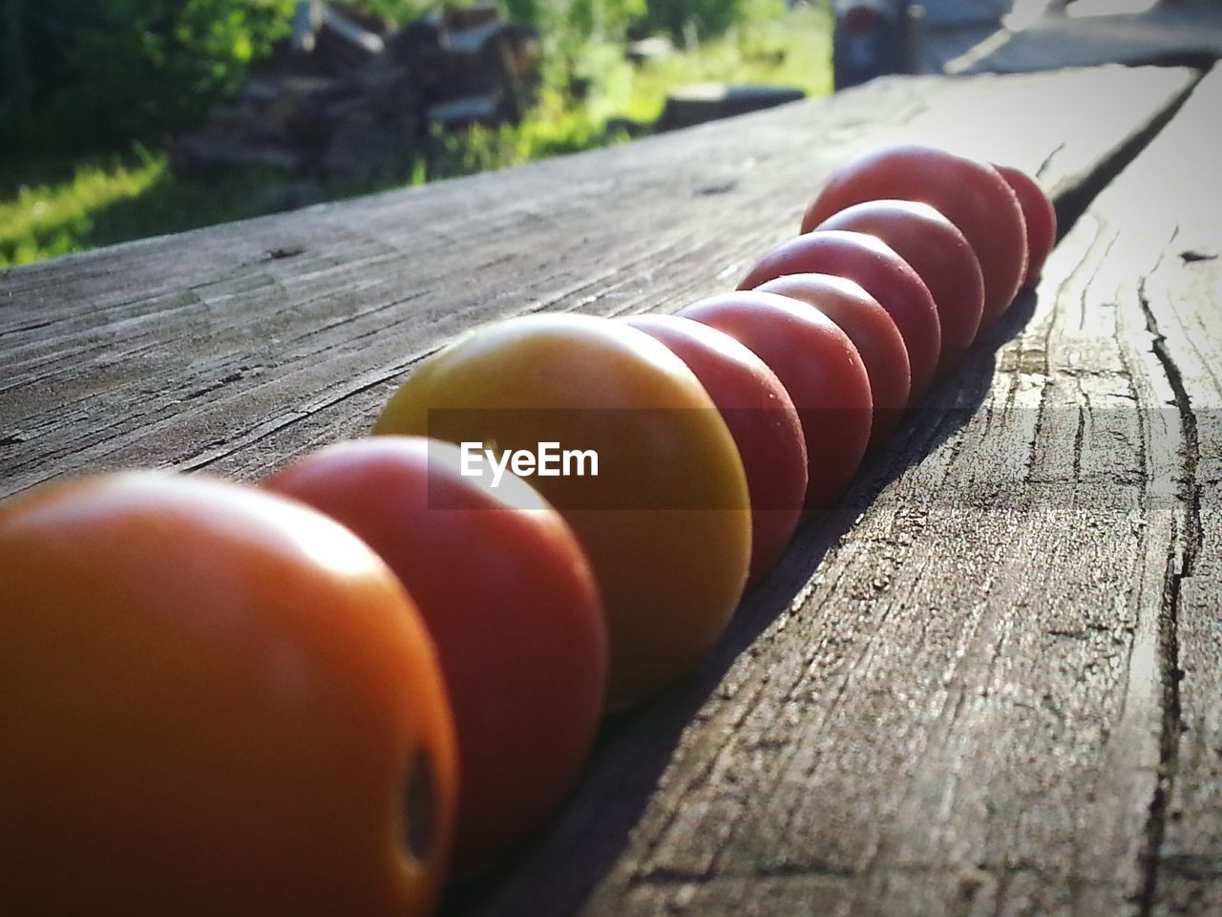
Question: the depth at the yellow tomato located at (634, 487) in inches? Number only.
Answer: 6.5

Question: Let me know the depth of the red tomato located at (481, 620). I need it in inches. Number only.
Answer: 5.7

